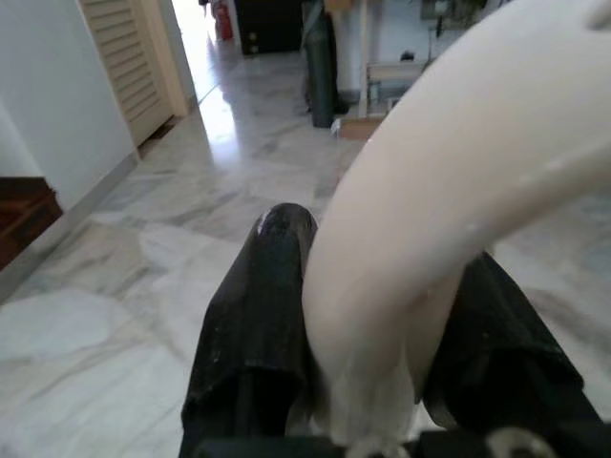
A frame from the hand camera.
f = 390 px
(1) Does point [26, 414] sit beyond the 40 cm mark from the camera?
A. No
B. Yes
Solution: B.
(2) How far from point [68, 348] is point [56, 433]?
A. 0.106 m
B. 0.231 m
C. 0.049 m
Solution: B.
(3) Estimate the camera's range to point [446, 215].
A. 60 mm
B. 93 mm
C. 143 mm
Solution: A.
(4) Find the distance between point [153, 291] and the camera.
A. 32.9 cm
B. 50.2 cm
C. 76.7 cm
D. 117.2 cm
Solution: D.
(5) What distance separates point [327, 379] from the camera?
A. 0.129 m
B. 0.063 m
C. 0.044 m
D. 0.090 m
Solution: B.
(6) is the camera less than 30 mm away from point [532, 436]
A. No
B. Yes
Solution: A.
